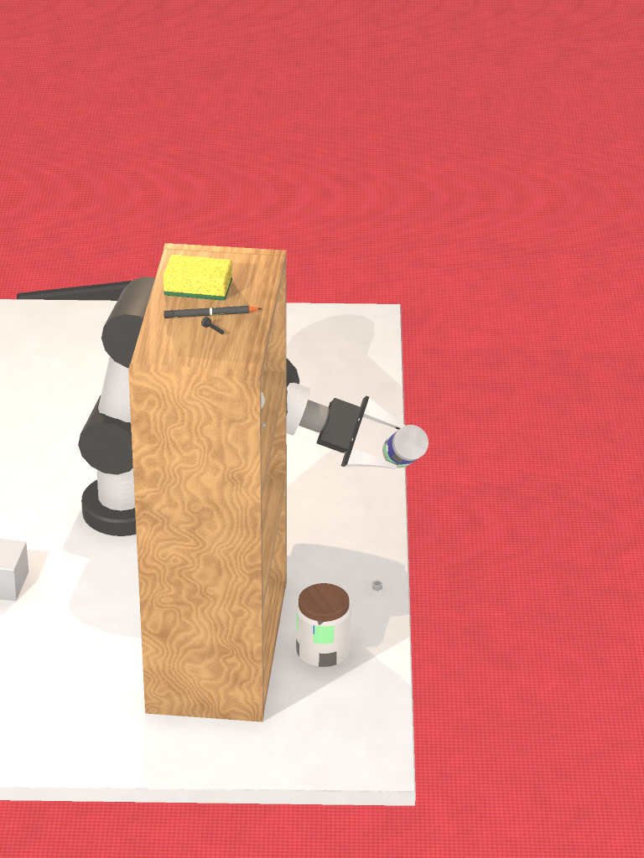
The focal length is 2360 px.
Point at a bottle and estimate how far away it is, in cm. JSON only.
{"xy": [405, 446], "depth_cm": 369.9}
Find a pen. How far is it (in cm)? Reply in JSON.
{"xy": [209, 312], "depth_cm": 330.2}
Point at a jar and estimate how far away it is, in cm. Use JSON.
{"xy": [323, 625], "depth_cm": 360.1}
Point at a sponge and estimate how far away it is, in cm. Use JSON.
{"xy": [198, 277], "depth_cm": 332.6}
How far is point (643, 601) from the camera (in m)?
5.24
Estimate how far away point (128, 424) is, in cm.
380.6
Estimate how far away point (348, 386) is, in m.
4.27
